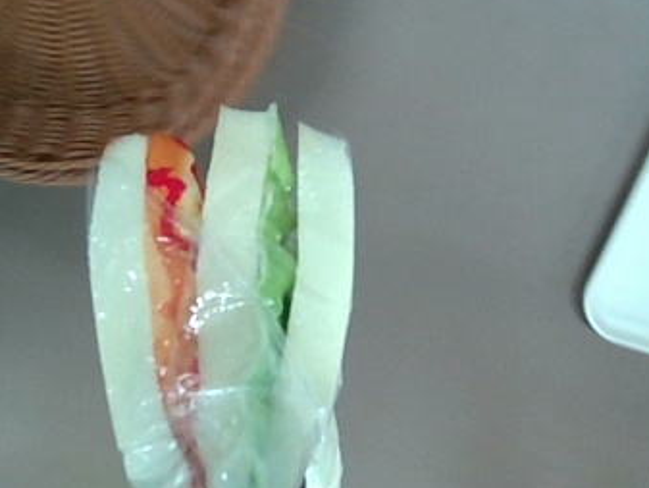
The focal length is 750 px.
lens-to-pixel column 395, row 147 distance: 48 centimetres.
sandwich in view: Yes.
